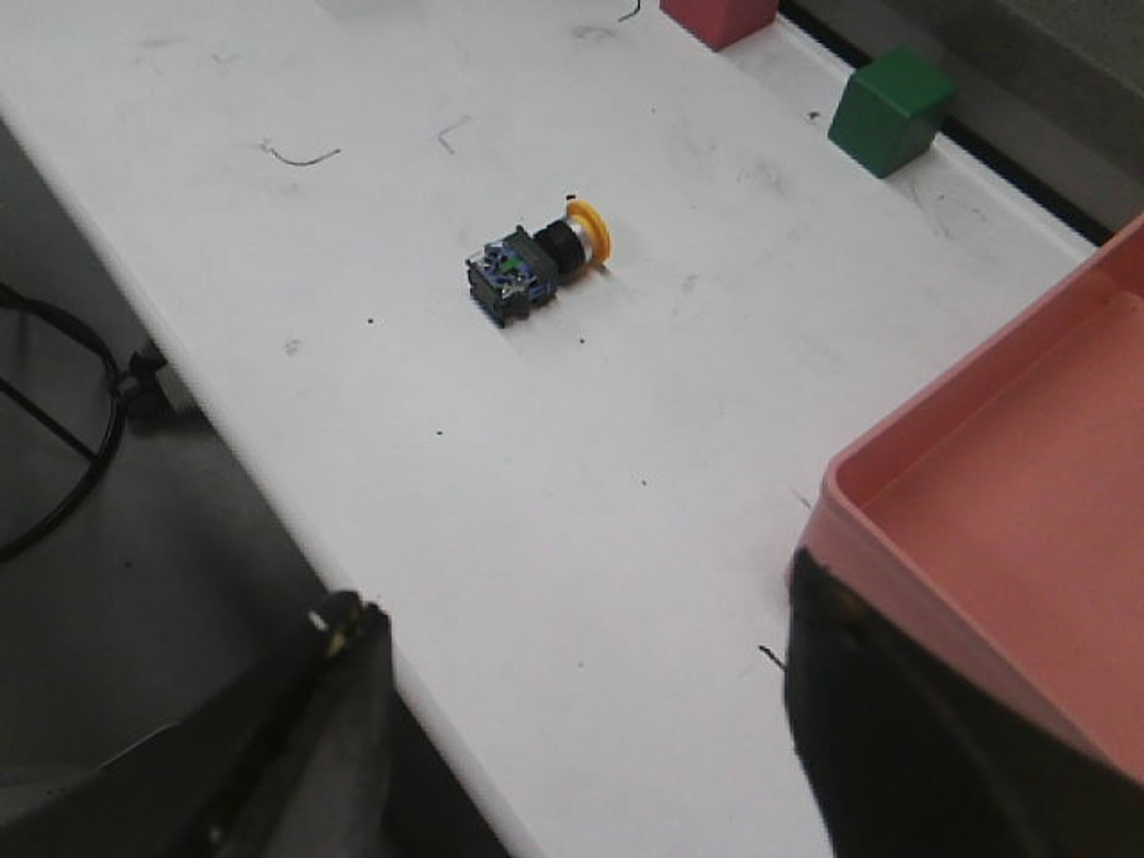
Query: With the gripper camera view in mind, would the green cube at (x=896, y=99) be narrower than 5 inches?
Result: yes
Query: Does the pink tray at (x=984, y=517) have to move left or right to be centred horizontally in the picture?
Result: left
Query: If the pink tray at (x=984, y=517) marks the destination, how far should the green cube at (x=896, y=99) travel left/right, up/down and forward/back as the camera sees it? (in inches) Positive means left and up and forward.
Result: -0.3, -9.3, -3.6
